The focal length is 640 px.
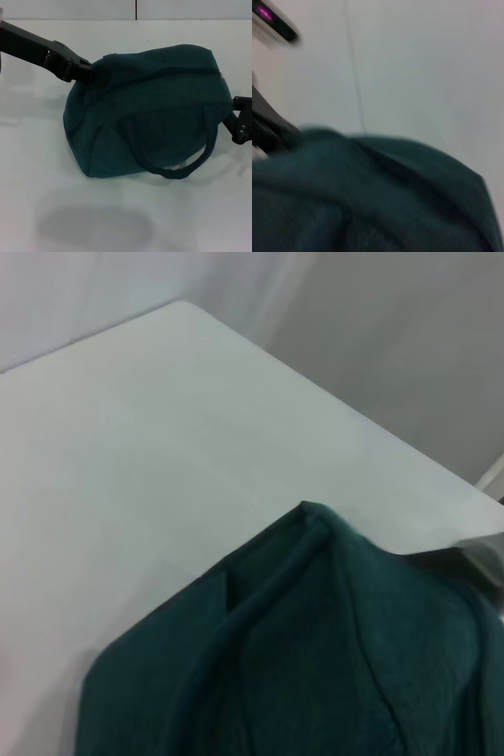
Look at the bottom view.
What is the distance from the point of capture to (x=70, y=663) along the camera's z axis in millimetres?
376

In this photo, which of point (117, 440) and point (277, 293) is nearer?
point (117, 440)

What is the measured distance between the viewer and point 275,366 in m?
0.82

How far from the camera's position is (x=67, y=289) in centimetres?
55.1

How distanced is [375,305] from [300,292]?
0.567ft

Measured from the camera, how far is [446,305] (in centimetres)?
147.3

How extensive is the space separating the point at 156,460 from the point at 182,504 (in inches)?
2.10

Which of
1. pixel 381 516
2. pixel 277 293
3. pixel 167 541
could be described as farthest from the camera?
pixel 277 293

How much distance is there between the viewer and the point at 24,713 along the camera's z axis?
34.1 cm

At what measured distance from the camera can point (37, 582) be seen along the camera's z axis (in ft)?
1.33

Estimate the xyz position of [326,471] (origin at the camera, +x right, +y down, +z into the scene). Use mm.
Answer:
(79, -36, 690)

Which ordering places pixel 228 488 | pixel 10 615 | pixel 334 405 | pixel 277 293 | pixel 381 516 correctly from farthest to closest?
pixel 277 293, pixel 334 405, pixel 381 516, pixel 228 488, pixel 10 615

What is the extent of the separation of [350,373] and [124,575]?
126.1 cm

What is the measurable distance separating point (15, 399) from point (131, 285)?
0.21m

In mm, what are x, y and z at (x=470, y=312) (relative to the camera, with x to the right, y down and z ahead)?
(490, -431, 1477)

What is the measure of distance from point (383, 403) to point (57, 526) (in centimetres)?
130.6

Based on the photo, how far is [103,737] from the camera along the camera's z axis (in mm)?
330

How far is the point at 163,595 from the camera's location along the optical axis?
45.0 cm

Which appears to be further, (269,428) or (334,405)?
(334,405)

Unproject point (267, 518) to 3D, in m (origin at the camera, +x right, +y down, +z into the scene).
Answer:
(0.015, 0.013, 0.579)

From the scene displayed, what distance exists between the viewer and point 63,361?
598 mm

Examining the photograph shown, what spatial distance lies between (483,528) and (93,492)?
1.588 feet

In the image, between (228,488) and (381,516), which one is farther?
(381,516)
